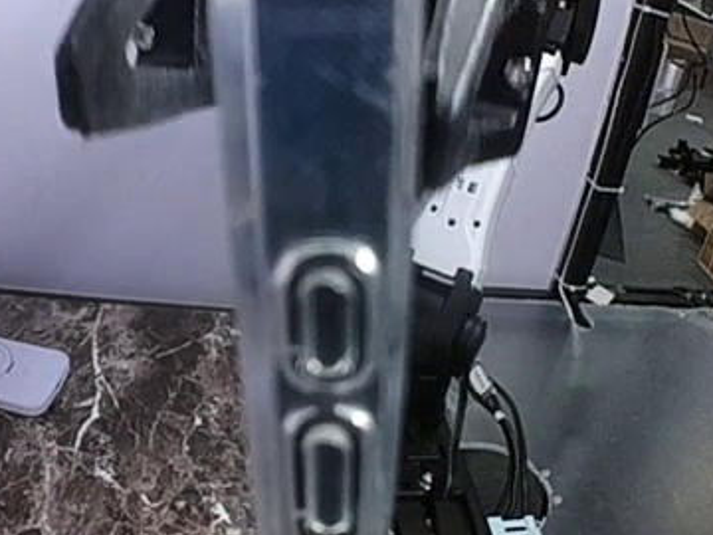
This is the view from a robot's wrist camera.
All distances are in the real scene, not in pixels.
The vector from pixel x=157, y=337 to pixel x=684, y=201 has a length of 365 cm.
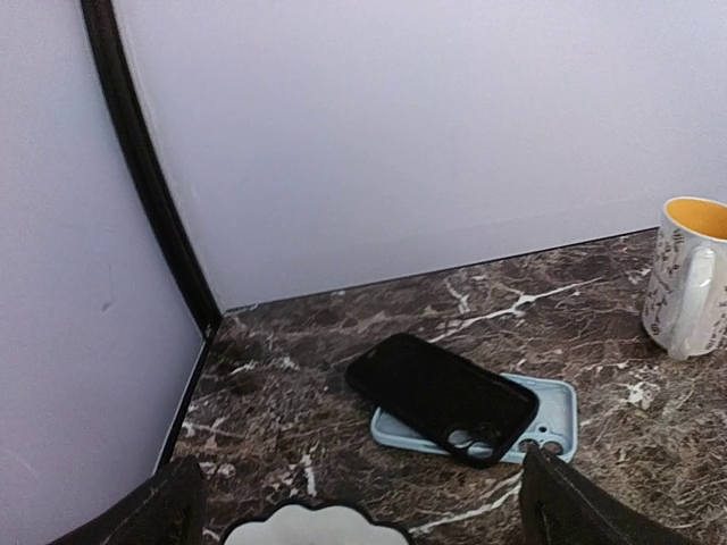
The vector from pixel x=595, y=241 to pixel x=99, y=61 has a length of 68 cm.
